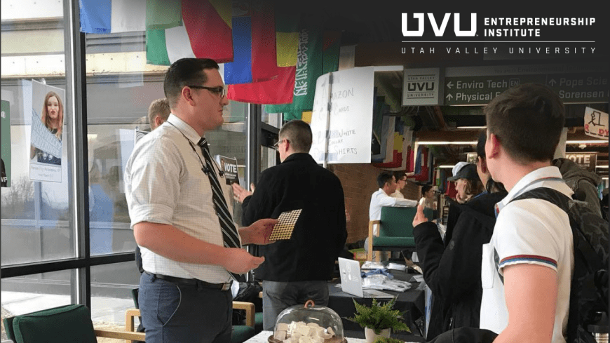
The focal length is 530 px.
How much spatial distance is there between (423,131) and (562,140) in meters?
6.80

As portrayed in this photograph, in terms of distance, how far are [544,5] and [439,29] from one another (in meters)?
1.13

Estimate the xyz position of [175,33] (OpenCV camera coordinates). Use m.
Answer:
(-0.86, -0.92, 3.51)

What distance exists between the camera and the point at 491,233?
76.6 inches

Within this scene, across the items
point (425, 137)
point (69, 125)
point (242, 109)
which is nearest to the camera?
point (69, 125)

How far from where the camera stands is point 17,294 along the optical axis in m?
3.14

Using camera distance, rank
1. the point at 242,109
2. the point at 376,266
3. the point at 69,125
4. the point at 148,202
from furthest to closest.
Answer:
the point at 242,109 → the point at 376,266 → the point at 69,125 → the point at 148,202

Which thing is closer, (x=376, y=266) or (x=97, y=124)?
(x=97, y=124)

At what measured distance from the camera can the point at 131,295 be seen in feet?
13.5

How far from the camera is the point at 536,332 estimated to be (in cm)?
96

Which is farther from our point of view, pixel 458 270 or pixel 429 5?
pixel 429 5

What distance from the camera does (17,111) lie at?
3.02 metres

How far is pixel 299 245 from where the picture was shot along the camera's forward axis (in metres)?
3.45

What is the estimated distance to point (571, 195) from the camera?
1.25 meters

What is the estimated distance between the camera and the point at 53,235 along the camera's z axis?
3.35m

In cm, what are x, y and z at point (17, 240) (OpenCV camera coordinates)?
(-167, 40, 309)

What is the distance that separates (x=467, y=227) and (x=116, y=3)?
99.3 inches

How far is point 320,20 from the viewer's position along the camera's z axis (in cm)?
573

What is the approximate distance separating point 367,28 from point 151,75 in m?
3.32

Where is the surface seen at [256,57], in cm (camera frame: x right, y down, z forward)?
(-38, -91, 423)

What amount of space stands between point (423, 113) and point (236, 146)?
5.97m

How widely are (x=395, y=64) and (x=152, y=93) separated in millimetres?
3563
